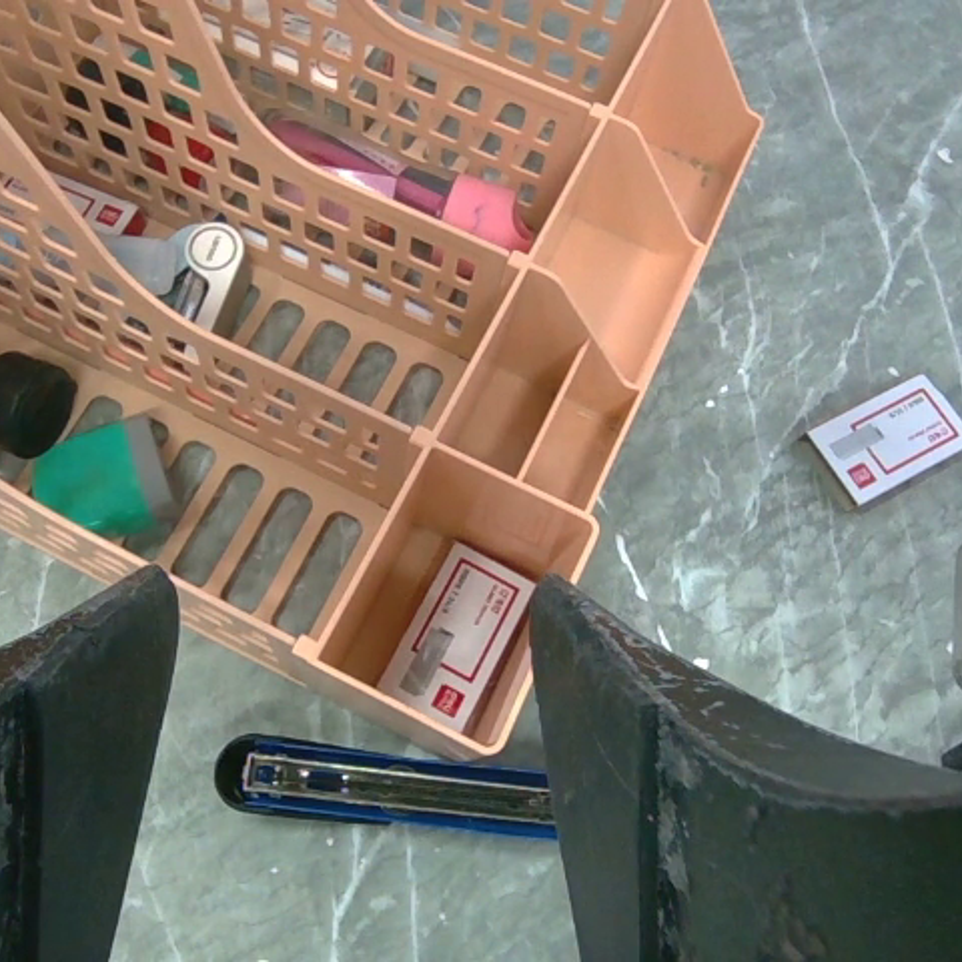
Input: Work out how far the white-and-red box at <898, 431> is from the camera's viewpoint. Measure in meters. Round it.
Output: 0.38 meters.
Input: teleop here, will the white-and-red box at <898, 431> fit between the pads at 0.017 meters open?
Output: No.
